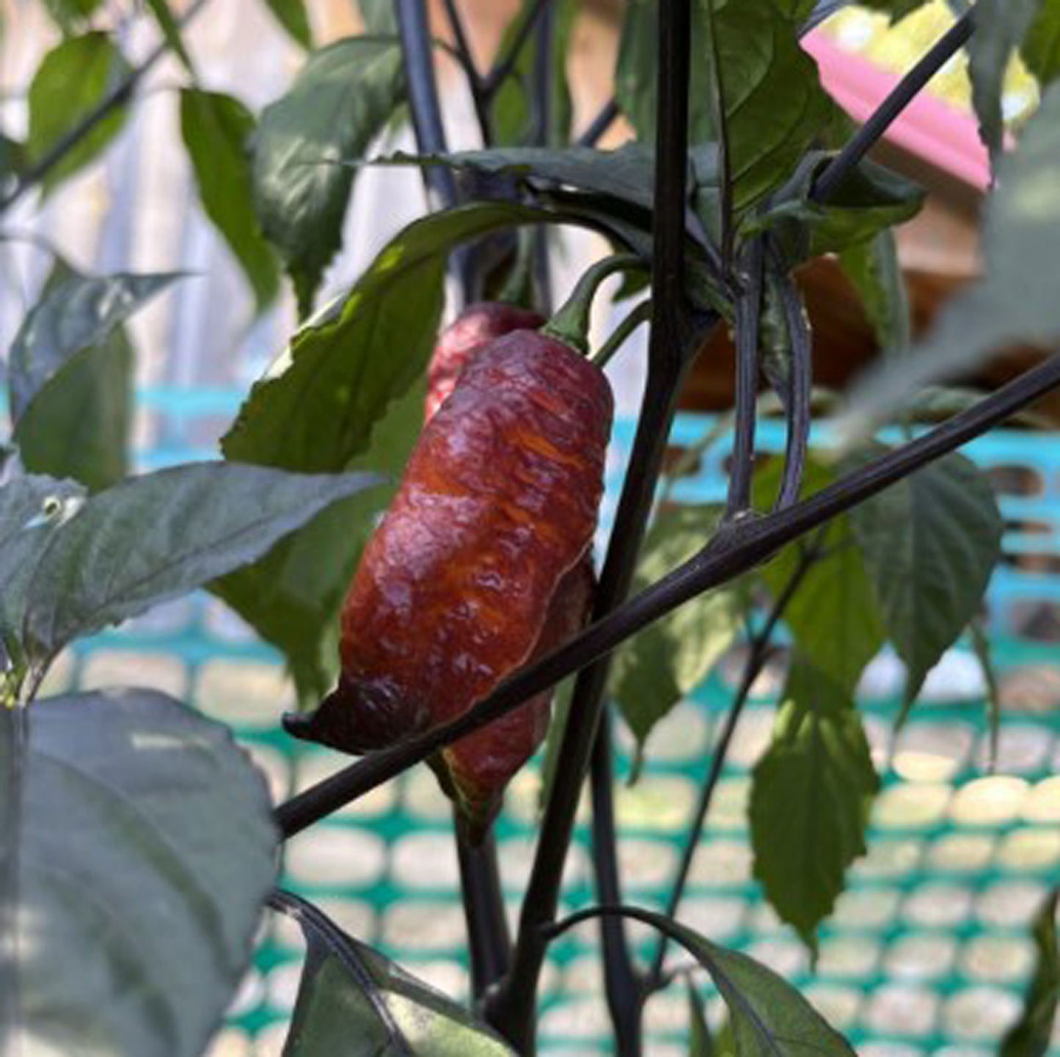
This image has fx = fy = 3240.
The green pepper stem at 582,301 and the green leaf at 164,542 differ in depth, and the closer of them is the green leaf.
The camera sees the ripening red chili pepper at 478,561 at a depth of 49.2 cm.
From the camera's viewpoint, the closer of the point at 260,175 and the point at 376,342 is the point at 376,342.
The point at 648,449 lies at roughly 51.2 cm from the camera.
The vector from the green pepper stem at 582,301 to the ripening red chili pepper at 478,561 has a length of 5.7 cm.
